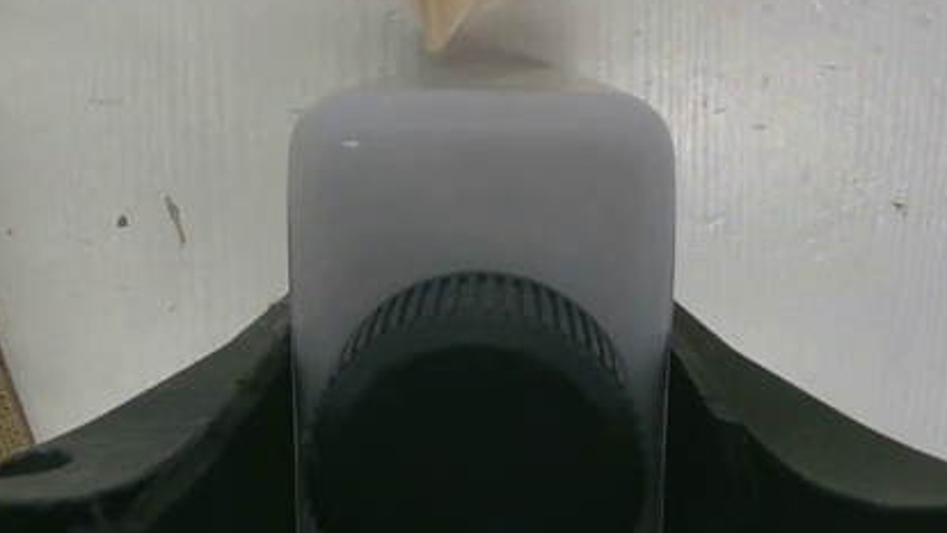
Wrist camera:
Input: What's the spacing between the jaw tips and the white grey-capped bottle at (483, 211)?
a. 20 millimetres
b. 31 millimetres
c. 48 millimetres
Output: c
